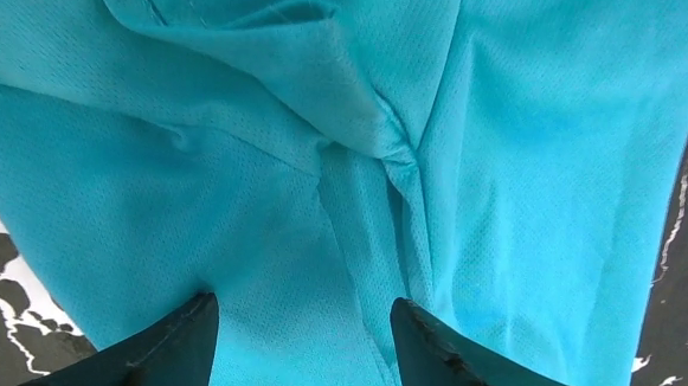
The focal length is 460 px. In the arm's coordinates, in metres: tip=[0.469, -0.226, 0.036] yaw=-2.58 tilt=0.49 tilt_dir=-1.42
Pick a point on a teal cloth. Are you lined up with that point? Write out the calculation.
Teal cloth: pixel (315, 141)
Going straight down, the gripper lands at: (297, 287)
Gap right in the image ~ 0.004 m
Gap up in the image ~ 0.050 m
Image right, in the arm's axes = (cos(yaw), sin(yaw)) = (cos(-2.58), sin(-2.58)) = (-0.846, -0.533)
Image up, in the arm's axes = (-sin(yaw), cos(yaw)) = (0.533, -0.846)
Move = gap right * image right + gap up * image up = 0.004 * (-0.846, -0.533) + 0.050 * (0.533, -0.846) = (0.023, -0.044) m
Goal = tip + move = (0.469, -0.226) + (0.023, -0.044) = (0.492, -0.270) m
Length of the move = sqrt(0.023**2 + (-0.044)**2) = 0.050 m
Lined up (within 0.02 m)? 0.050 >= 0.02, so no
